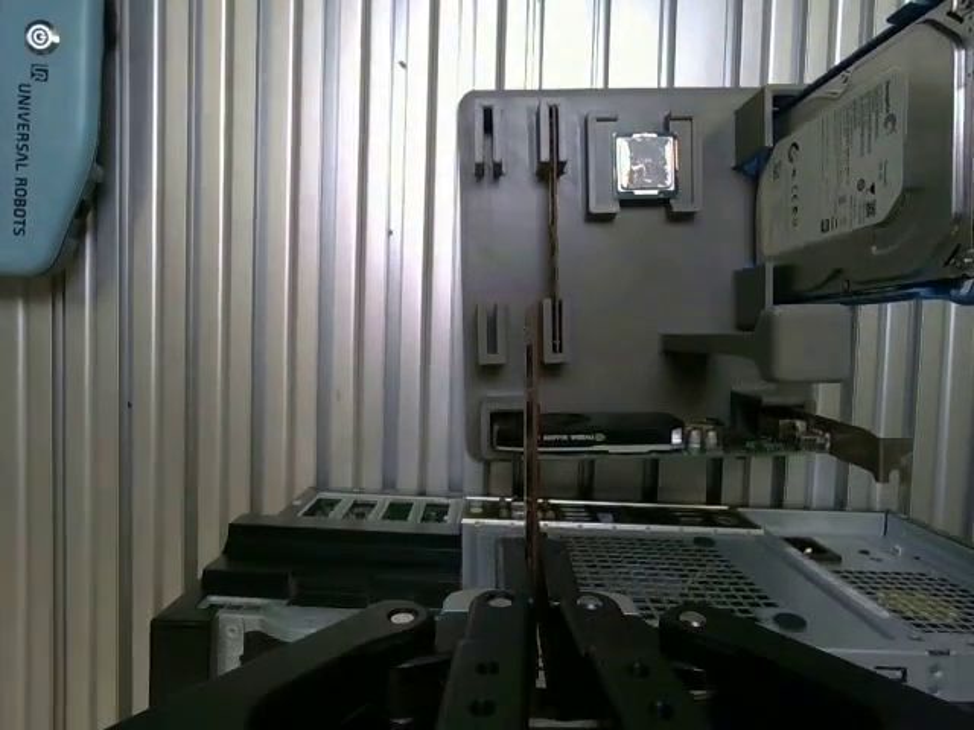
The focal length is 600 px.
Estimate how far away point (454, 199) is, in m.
0.35
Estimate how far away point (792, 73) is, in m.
0.35
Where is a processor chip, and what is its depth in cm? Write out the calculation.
Pixel: (644, 152)
Edge pixels: (646, 133), (646, 198)
Size in the image = 198 - 133 = 65 px
True size ≈ 3.6 cm
Distance from the camera = focal length · true size / size in the image = 600 · 3.6 / 65 = 33.2 cm
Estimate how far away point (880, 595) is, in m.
0.27
